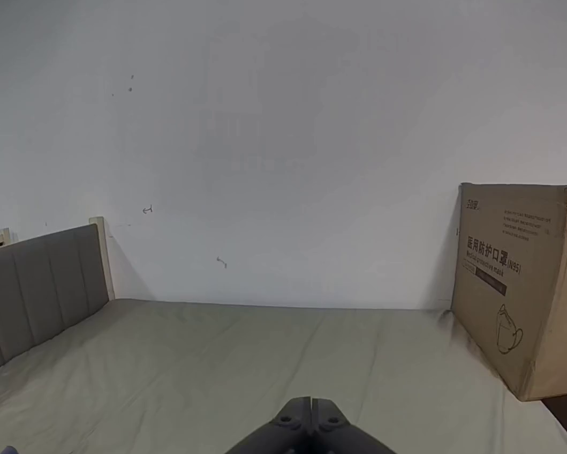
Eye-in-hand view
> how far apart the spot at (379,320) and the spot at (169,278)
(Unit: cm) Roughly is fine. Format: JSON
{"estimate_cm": 89}
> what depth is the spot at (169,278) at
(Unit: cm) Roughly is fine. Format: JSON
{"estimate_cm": 127}
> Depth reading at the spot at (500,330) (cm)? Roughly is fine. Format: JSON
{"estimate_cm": 65}
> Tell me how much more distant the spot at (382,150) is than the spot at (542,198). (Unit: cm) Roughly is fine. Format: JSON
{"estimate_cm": 54}
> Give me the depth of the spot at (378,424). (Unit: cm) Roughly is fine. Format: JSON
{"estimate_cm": 49}
